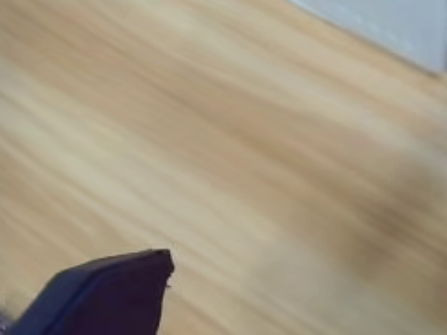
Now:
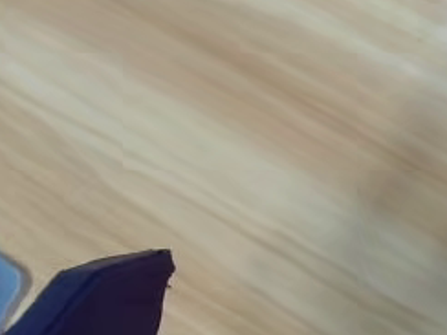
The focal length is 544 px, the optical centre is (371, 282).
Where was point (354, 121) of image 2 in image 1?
[418, 232]
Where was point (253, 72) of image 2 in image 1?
[317, 178]
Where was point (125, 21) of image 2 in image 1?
[192, 123]
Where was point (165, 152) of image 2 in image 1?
[226, 255]
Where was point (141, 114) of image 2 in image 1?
[204, 216]
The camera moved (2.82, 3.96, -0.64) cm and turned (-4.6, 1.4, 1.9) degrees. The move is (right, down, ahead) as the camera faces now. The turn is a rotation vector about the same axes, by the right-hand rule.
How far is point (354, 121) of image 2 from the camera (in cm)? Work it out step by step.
In image 1: (418, 232)
Lens distortion: small
Without the rotation = (418, 232) rotated by (4.6, -1.4, -1.9) degrees = (403, 186)
Disparity in y = 186 - 121 = 65 px
Pixels from centre = 186 - 282 = -96 px
Depth = (focal length * move down - pixels from centre * move ahead) / disparity = (544 * 3.96 - (-96) * (-0.64)) / 65 = (2154.24 - 61.44) / 65 = 2092.8 / 65 = 32.2 cm
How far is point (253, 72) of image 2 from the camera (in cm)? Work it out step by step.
In image 1: (317, 178)
Lens distortion: small
Without the rotation = (317, 178) rotated by (4.6, -1.4, -1.9) degrees = (298, 134)
Disparity in y = 134 - 72 = 62 px
Pixels from centre = 134 - 282 = -148 px
Depth = (focal length * move down - pixels from centre * move ahead) / disparity = (544 * 3.96 - (-148) * (-0.64)) / 62 = (2154.24 - 94.72) / 62 = 2059.52 / 62 = 33.2 cm
